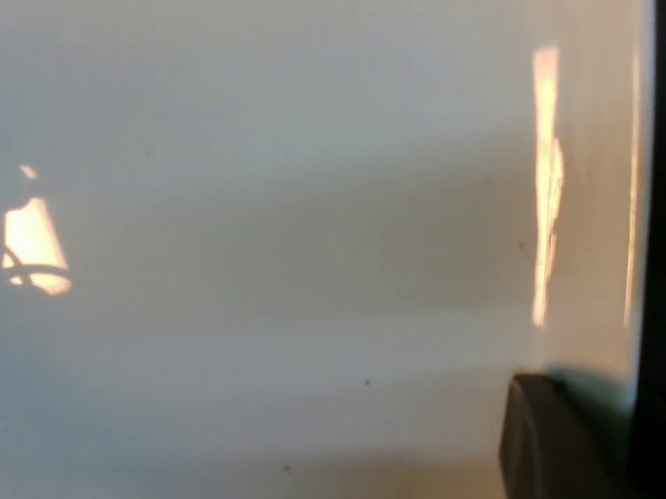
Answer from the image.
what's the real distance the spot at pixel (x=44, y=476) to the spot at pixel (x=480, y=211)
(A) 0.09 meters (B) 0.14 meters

(B)

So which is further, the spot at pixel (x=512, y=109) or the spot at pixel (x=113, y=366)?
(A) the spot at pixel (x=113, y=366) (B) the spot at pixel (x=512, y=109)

(A)

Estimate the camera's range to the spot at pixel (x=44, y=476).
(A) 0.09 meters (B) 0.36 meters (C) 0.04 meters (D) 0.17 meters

(D)

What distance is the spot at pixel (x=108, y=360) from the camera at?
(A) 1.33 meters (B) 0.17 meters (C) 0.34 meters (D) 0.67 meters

(B)

